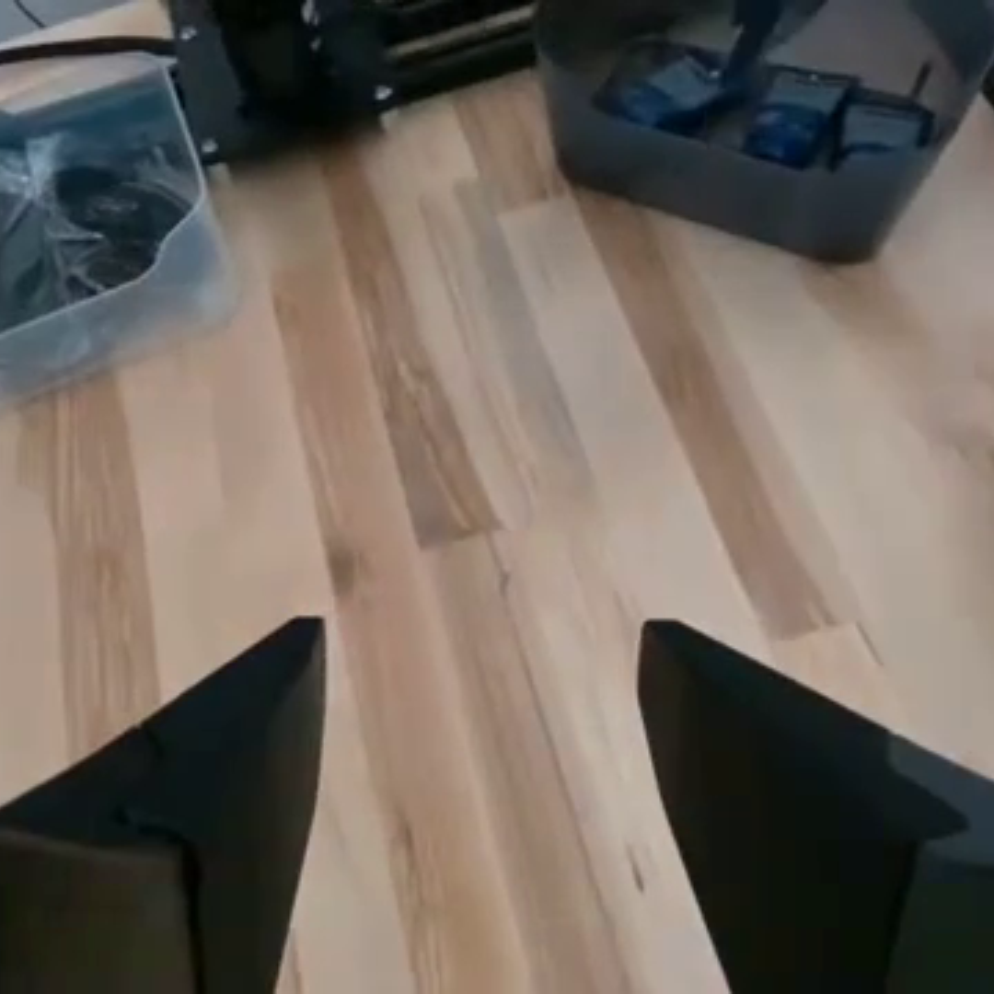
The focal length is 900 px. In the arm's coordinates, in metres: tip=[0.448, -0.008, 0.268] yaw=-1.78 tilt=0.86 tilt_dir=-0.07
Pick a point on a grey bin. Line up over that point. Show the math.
Grey bin: pixel (771, 172)
Spot straight below the gripper: (542, 876)
Offset right in the image ≈ 0.134 m
Offset up in the image ≈ 0.309 m
Image right, in the arm's axes = (cos(yaw), sin(yaw)) = (cos(-1.78), sin(-1.78)) = (-0.208, -0.978)
Image up, in the arm's axes = (-sin(yaw), cos(yaw)) = (0.978, -0.208)
Move = offset right × image right + offset up × image up = 0.134 × (-0.208, -0.978) + 0.309 × (0.978, -0.208) = (0.274, -0.195) m
Target = tip + move = (0.448, -0.008) + (0.274, -0.195) = (0.722, -0.203) m
Distance to move = √(0.274² + (-0.195)²) = 0.336 m
Lined up to begin with (within 0.02 m)? 0.336 ≥ 0.02, so no
